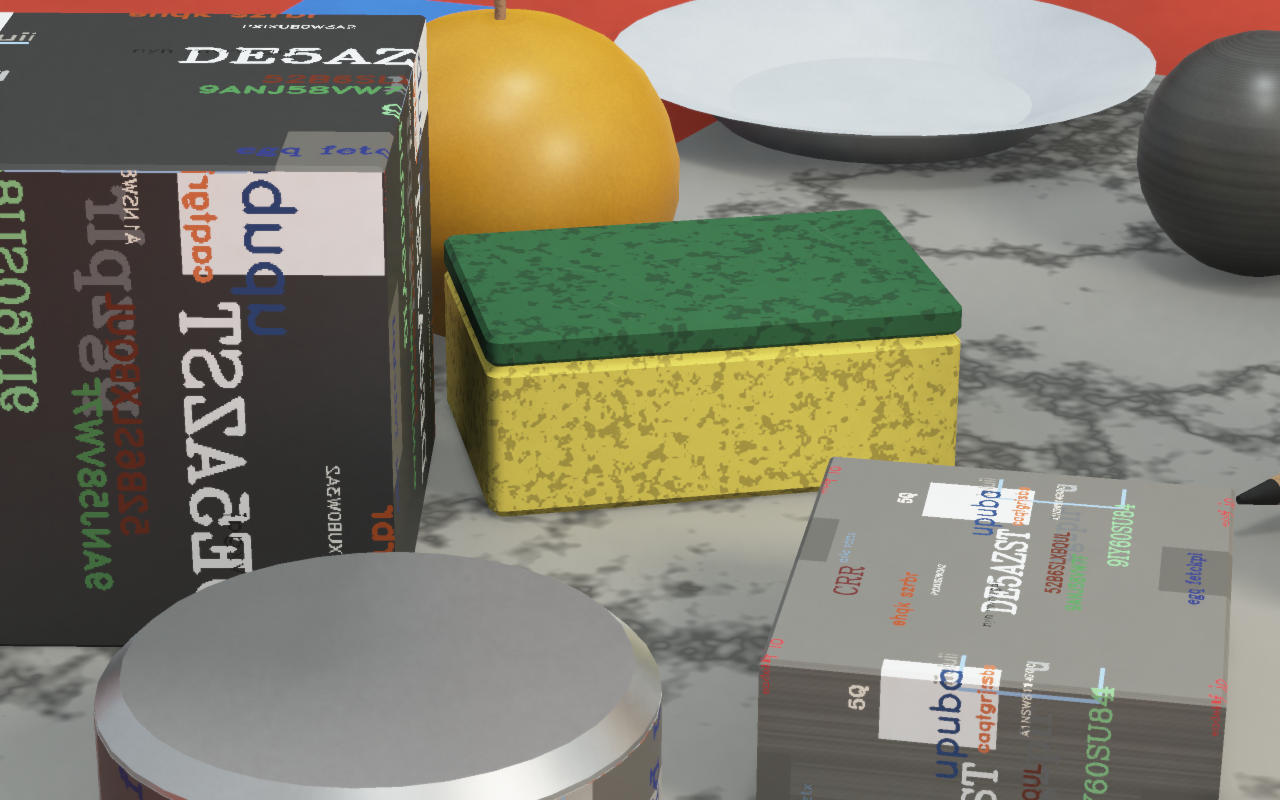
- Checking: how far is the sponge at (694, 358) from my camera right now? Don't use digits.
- Five hundred ninety-three millimetres
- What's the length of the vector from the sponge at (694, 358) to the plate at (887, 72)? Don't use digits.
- Two hundred ninety millimetres
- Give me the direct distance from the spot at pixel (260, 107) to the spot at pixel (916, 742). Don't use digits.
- One hundred sixty-three millimetres
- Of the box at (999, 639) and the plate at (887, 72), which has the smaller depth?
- The box
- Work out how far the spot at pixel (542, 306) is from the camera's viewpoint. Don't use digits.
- Five hundred ninety-nine millimetres
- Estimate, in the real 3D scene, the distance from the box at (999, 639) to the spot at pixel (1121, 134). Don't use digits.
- Three hundred sixty-four millimetres
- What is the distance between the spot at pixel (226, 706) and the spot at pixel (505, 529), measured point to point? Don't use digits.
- One hundred forty-six millimetres
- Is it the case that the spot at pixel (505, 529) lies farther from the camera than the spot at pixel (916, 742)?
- Yes
